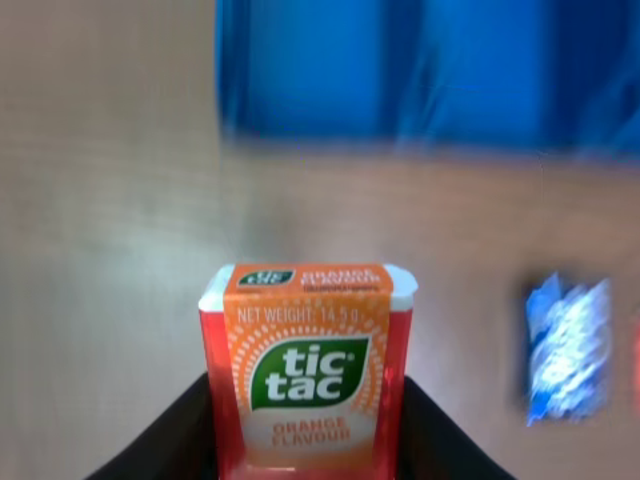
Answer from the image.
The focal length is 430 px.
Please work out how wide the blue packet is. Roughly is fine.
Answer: 56 mm
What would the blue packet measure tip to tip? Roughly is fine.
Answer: 84 mm
